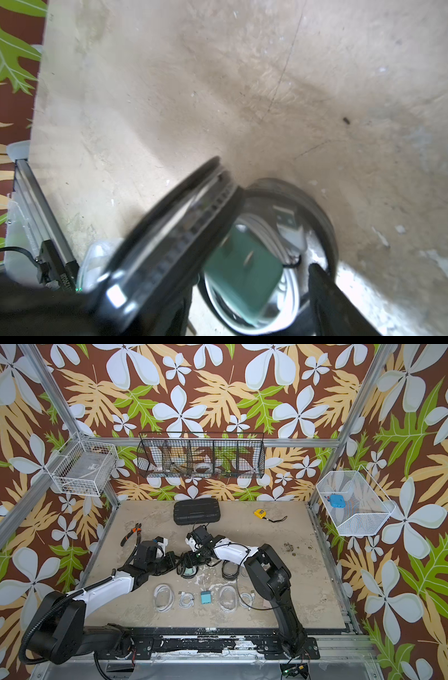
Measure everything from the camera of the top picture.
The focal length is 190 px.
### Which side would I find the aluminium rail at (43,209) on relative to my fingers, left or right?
The aluminium rail at (43,209)? left.

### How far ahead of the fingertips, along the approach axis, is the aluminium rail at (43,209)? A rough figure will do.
21 cm ahead.

